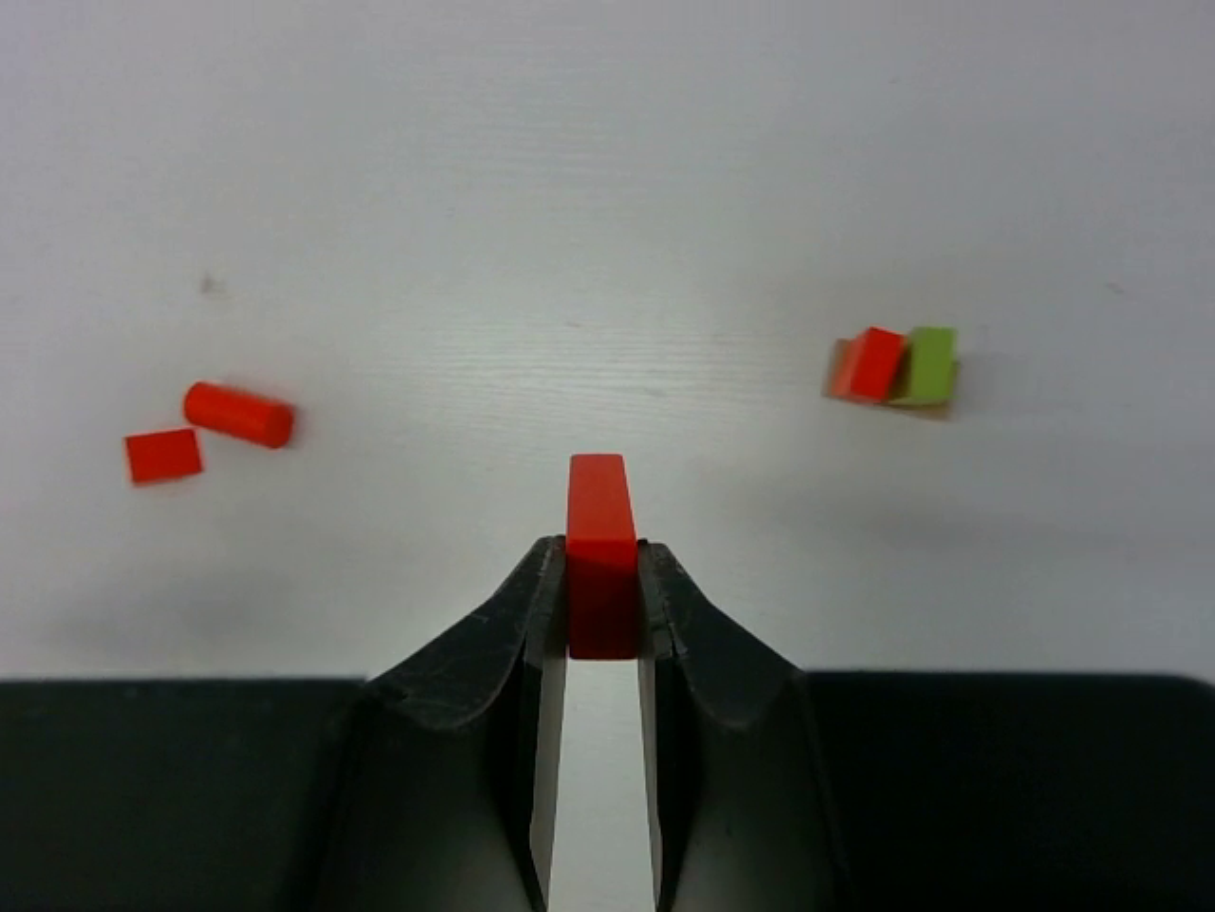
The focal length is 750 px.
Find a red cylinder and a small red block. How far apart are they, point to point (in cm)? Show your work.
Red cylinder: at (224, 409), depth ≈ 37.6 cm
Small red block: at (162, 455), depth ≈ 39.3 cm
Difference across the image ≈ 4.8 cm
Depth difference = 39.3 − 37.6 = 1.7 cm
Straight-line distance = √(difference across the image² + depth difference²) = √(4.8² + 1.7²) = 5.1 cm
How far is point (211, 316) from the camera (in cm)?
39.9
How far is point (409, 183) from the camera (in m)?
0.37
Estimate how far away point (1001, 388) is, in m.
0.32
